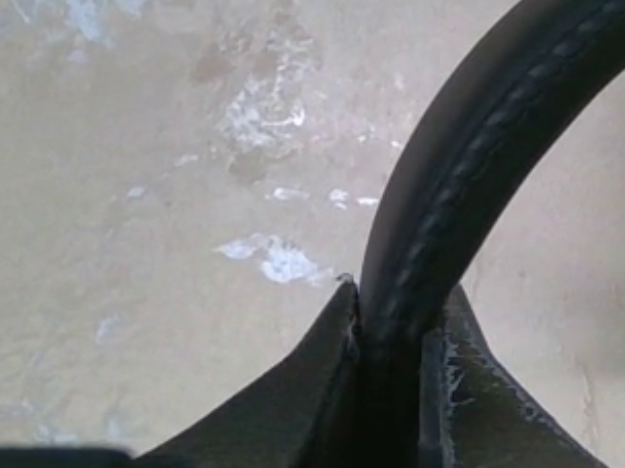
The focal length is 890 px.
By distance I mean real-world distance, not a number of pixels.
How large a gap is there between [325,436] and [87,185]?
26.5cm

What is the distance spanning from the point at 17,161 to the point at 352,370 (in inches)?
10.52

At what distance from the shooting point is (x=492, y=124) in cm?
10.7

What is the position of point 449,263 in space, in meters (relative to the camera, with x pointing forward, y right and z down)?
(0.112, 0.018, 0.004)

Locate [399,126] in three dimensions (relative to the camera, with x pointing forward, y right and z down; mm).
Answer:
(294, 30, -36)

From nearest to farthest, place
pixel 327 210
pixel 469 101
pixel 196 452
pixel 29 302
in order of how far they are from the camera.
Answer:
pixel 196 452 < pixel 469 101 < pixel 327 210 < pixel 29 302

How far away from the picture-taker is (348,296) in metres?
0.133

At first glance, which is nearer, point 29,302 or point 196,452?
point 196,452

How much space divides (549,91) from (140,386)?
0.863 feet

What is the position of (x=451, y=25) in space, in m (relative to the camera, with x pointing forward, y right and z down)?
(0.284, 0.046, -0.069)

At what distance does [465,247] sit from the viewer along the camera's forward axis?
0.366 feet

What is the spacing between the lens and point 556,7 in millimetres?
106

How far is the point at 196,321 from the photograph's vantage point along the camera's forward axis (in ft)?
1.083

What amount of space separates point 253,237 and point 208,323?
0.036 m

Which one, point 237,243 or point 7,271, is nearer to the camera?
point 237,243

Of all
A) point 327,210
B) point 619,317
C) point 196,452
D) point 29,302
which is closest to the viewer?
point 196,452

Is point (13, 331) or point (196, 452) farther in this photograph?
point (13, 331)

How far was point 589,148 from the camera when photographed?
0.275m

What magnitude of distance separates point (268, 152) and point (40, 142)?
88 millimetres

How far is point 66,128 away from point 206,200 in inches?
2.34

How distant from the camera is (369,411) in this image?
0.324 ft

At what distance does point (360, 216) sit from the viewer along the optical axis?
304 millimetres

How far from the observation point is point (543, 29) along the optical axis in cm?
10.6
